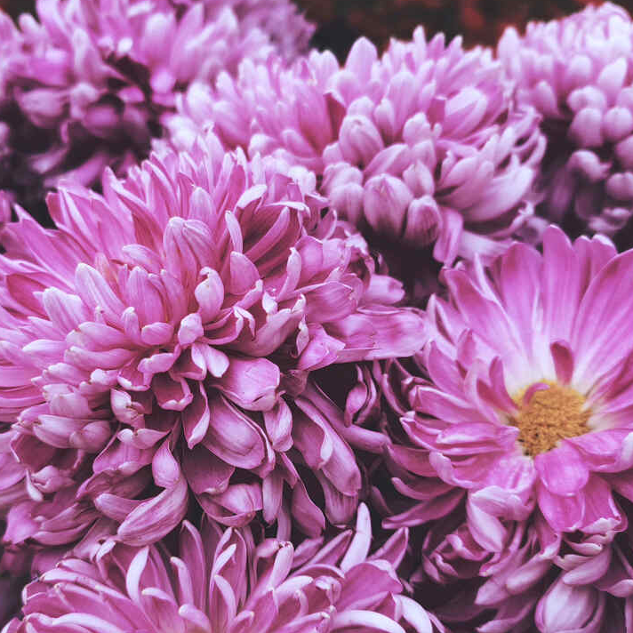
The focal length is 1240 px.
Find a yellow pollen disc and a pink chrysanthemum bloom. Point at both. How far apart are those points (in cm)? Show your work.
Yellow pollen disc: pixel (549, 418), depth ≈ 30.1 cm
Pink chrysanthemum bloom: pixel (172, 355), depth ≈ 26.0 cm
Offset in the image plane ≈ 9.0 cm
Depth offset = 30.1 − 26.0 = 4.1 cm
Straight-line distance = √(offset in the image plane² + depth offset²) = √(9.0² + 4.1²) = 9.9 cm
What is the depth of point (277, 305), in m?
0.265
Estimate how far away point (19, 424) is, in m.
0.265
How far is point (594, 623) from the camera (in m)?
0.266
